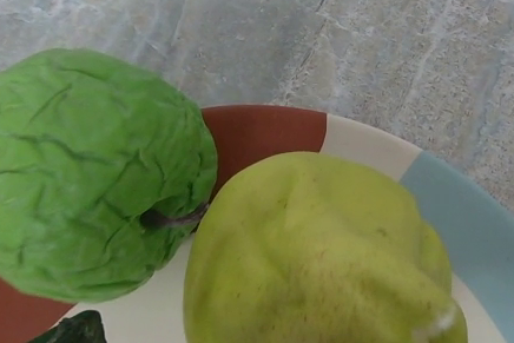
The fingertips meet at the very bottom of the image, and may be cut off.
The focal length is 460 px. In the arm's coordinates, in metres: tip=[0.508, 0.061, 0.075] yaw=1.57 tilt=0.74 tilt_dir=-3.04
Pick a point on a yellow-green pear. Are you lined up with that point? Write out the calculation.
Yellow-green pear: at (317, 291)
Spot straight below the gripper: (331, 335)
Error right in the image ~ -0.001 m
Error up in the image ~ 0.008 m
Image right, in the arm's axes = (cos(yaw), sin(yaw)) = (cos(1.57), sin(1.57)) = (0.001, 1.000)
Image up, in the arm's axes = (-sin(yaw), cos(yaw)) = (-1.000, 0.001)
Move = error right * image right + error up * image up = -0.001 * (0.001, 1.000) + 0.008 * (-1.000, 0.001) = (-0.008, -0.001) m
Target = tip + move = (0.508, 0.061) + (-0.008, -0.001) = (0.500, 0.060) m
Length of the move = sqrt((-0.008)**2 + (-0.001)**2) = 0.008 m
Lined up (within 0.02 m)? 0.008 < 0.02, so yes
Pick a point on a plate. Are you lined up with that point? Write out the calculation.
Plate: at (494, 238)
Spot straight below the gripper: (331, 335)
Error right in the image ~ 0.049 m
Error up in the image ~ 0.027 m
Image right, in the arm's axes = (cos(yaw), sin(yaw)) = (cos(1.57), sin(1.57)) = (0.001, 1.000)
Image up, in the arm's axes = (-sin(yaw), cos(yaw)) = (-1.000, 0.001)
Move = error right * image right + error up * image up = 0.049 * (0.001, 1.000) + 0.027 * (-1.000, 0.001) = (-0.027, 0.049) m
Target = tip + move = (0.508, 0.061) + (-0.027, 0.049) = (0.481, 0.110) m
Length of the move = sqrt((-0.027)**2 + 0.049**2) = 0.056 m
Lined up (within 0.02 m)? 0.056 >= 0.02, so no
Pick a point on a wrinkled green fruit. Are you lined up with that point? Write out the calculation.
Wrinkled green fruit: at (81, 173)
Spot straight below the gripper: (331, 335)
Error right in the image ~ -0.057 m
Error up in the image ~ 0.035 m
Image right, in the arm's axes = (cos(yaw), sin(yaw)) = (cos(1.57), sin(1.57)) = (0.001, 1.000)
Image up, in the arm's axes = (-sin(yaw), cos(yaw)) = (-1.000, 0.001)
Move = error right * image right + error up * image up = -0.057 * (0.001, 1.000) + 0.035 * (-1.000, 0.001) = (-0.035, -0.057) m
Target = tip + move = (0.508, 0.061) + (-0.035, -0.057) = (0.473, 0.004) m
Length of the move = sqrt((-0.035)**2 + (-0.057)**2) = 0.067 m
Lined up (within 0.02 m)? 0.067 >= 0.02, so no
